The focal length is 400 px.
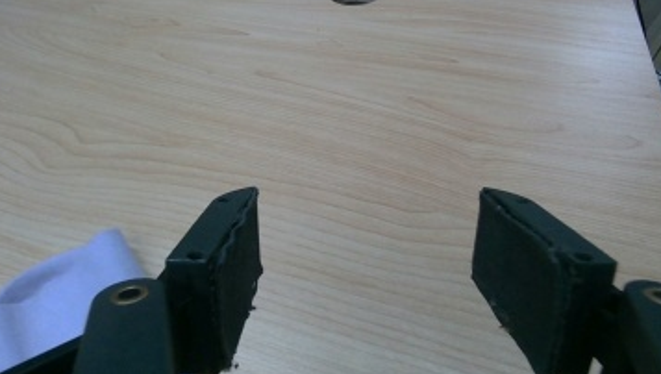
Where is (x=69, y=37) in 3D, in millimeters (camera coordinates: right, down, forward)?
(-232, -133, 357)

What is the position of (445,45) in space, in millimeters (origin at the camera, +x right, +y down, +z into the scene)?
(92, -113, 320)

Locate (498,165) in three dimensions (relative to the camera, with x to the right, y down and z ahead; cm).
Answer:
(9.5, -1.2, 22.6)

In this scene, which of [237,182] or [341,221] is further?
[237,182]

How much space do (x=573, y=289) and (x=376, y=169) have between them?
0.165 meters

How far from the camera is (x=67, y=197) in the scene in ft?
0.735

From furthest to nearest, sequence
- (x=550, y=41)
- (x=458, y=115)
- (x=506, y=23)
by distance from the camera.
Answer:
(x=506, y=23)
(x=550, y=41)
(x=458, y=115)

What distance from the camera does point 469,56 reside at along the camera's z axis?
30.7 cm

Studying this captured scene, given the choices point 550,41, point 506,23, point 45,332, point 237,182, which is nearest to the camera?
point 45,332

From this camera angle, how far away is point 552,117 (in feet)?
0.830

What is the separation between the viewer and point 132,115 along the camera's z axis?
0.274 m

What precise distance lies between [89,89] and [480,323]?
30.2cm

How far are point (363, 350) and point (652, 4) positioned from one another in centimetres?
137.5

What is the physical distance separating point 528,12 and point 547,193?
22.3 centimetres

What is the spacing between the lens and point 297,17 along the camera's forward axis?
363 mm

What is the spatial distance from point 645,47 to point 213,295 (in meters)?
0.377

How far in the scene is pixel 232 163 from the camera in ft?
0.775

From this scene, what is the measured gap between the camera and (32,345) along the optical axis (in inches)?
6.21

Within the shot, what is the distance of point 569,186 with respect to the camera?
0.213m

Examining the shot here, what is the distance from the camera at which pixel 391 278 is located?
0.181 metres

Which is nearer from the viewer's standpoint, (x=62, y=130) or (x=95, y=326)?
(x=95, y=326)

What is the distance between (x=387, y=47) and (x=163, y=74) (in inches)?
6.90
